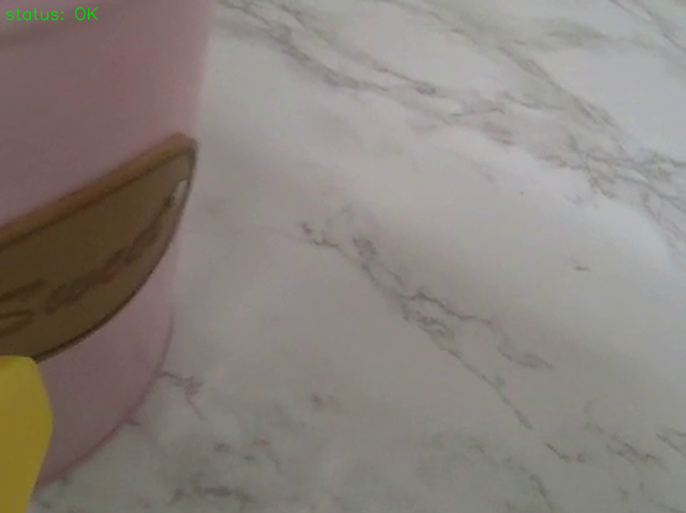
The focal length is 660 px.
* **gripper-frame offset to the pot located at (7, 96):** 40 mm left, 47 mm up, 3 mm back
